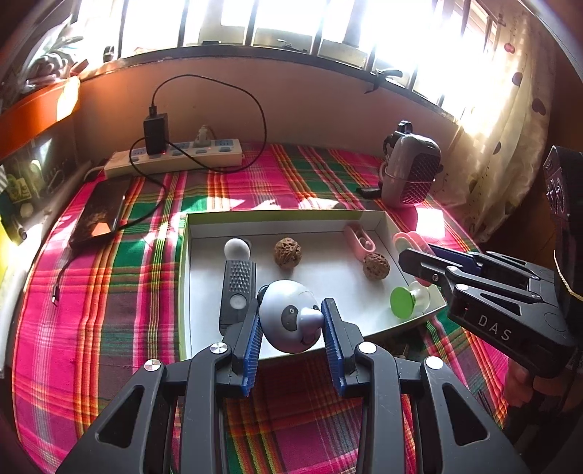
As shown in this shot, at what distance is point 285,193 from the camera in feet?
1.064

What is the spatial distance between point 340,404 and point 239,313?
0.107 m

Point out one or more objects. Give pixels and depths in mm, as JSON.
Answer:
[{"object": "panda toy", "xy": [290, 317], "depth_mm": 104}]

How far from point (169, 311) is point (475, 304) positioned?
0.706ft

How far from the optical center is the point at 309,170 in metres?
0.398

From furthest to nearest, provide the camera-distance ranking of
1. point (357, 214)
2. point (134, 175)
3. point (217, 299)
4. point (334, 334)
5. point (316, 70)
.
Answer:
1. point (316, 70)
2. point (134, 175)
3. point (357, 214)
4. point (217, 299)
5. point (334, 334)

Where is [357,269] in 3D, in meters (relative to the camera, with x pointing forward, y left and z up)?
(0.242, -0.074, -0.024)

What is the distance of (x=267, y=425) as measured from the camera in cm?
12.3

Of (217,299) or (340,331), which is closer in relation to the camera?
(340,331)

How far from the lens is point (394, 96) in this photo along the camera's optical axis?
42.6 cm

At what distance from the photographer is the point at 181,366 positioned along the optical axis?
0.070 metres

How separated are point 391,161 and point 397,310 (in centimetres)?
23.3

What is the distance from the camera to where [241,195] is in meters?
0.299

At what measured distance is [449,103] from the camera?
0.463 meters

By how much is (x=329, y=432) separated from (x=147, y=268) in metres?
0.220

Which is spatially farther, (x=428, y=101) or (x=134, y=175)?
(x=428, y=101)

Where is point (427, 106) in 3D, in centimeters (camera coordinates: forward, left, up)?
(45.5, -38.5, 40.0)

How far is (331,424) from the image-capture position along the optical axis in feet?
0.424
